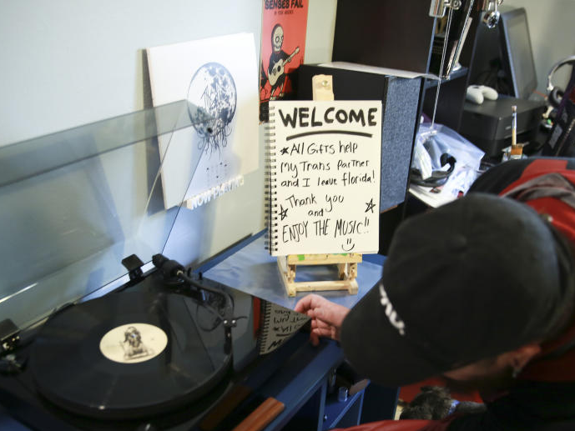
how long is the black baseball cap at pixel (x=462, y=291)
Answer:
0.245 m
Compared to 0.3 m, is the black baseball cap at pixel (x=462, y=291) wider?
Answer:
no
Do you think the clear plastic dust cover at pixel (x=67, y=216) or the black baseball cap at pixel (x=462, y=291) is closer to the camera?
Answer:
the black baseball cap
